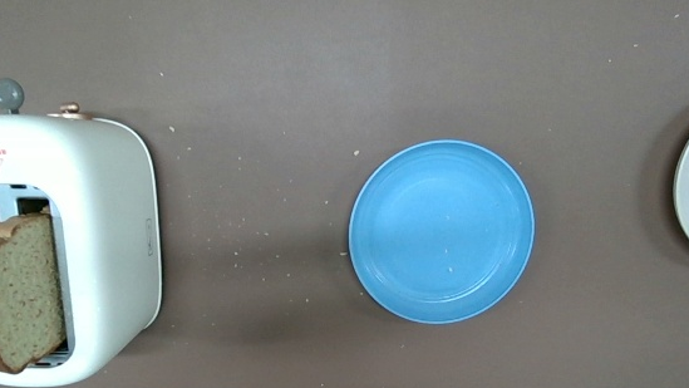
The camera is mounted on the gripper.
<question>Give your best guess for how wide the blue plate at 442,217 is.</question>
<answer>200 millimetres</answer>
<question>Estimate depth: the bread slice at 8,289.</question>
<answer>338 millimetres</answer>
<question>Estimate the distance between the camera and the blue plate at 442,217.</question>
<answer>532 millimetres</answer>
